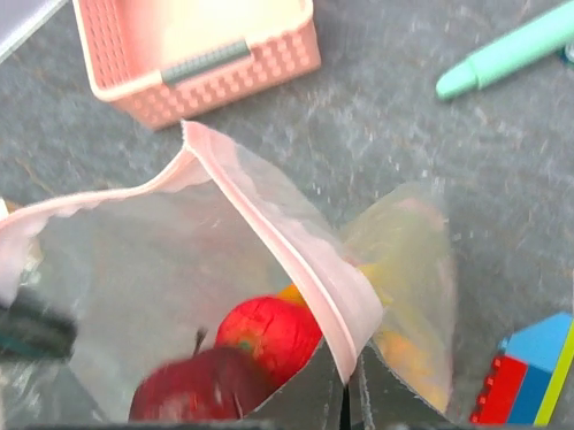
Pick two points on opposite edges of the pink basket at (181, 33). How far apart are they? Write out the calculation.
Physical size ≈ 21.2 cm
Opposite edges: (86, 64), (319, 64)
Size in the image = 319 - 86 = 233 px
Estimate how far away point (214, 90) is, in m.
0.48
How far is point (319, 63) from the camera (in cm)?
49.3
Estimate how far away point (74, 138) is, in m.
0.53
